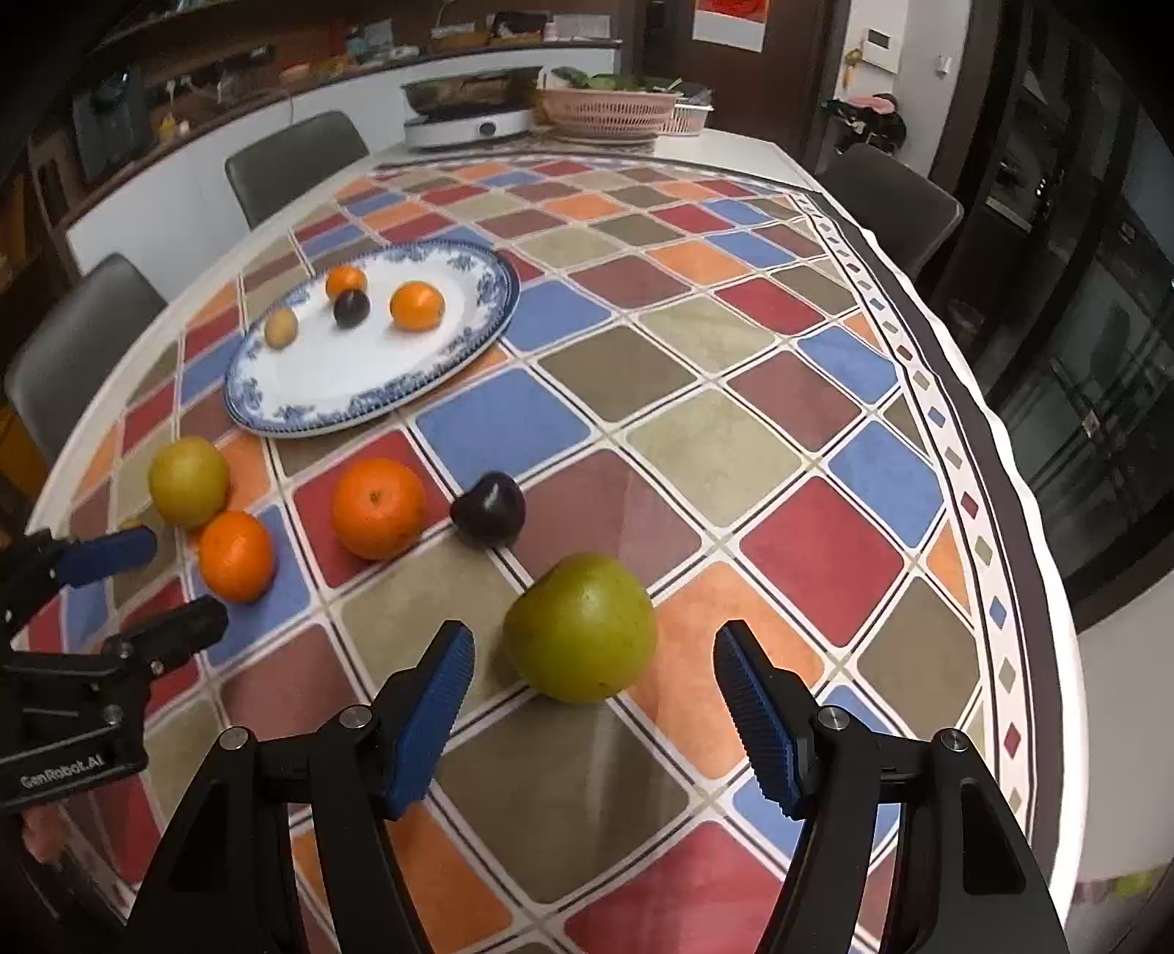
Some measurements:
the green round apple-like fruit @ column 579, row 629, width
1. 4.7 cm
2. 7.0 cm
1. 4.7 cm

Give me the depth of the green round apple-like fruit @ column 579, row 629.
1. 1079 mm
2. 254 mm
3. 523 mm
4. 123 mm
4. 123 mm

